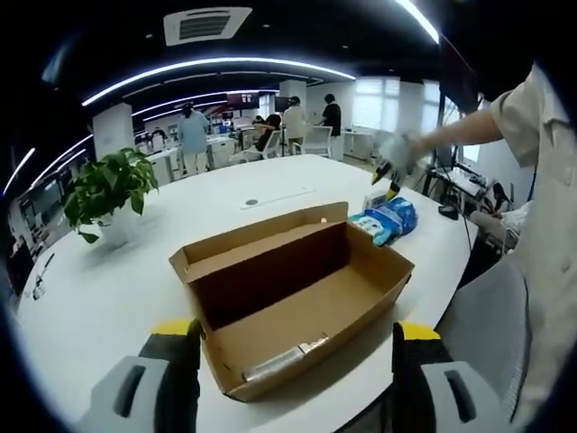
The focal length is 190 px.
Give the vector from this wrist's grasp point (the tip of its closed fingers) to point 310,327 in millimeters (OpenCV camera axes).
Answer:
(22, 87, 135)

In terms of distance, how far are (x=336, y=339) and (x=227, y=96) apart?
3.41m

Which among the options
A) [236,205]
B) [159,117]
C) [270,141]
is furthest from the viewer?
[159,117]

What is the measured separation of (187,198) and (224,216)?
280 mm

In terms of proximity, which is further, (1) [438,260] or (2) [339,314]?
(1) [438,260]

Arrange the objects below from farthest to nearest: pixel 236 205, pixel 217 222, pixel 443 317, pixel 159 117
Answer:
pixel 159 117, pixel 236 205, pixel 217 222, pixel 443 317

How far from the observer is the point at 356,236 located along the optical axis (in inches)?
13.00

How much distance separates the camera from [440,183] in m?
1.61

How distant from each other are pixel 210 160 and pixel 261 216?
2.72 metres

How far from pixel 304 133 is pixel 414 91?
3.21 metres

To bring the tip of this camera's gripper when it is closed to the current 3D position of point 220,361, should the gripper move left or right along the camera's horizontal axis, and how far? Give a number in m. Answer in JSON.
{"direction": "left", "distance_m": 0.091}

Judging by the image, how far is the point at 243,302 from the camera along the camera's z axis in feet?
0.92

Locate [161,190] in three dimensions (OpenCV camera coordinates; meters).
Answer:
(-0.700, -0.231, 0.779)

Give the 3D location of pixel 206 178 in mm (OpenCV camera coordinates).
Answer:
(-467, -296, 871)

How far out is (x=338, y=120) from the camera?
273.5 cm

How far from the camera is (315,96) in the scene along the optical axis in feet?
16.44

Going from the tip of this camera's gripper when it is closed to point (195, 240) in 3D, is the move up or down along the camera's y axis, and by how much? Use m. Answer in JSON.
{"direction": "up", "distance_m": 0.038}

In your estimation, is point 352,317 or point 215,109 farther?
point 215,109

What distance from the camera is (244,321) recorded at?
266 mm

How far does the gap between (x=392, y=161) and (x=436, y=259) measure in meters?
0.27

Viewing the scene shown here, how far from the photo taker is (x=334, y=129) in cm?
279.7

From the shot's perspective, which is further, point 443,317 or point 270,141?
point 270,141

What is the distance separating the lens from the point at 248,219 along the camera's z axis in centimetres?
52.4

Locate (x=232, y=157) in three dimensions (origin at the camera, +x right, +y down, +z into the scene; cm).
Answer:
(-102.5, -122.7, 268.4)

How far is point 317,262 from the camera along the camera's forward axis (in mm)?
341

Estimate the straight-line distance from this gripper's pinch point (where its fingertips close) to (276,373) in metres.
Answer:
0.08

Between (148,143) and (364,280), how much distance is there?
228.76 inches
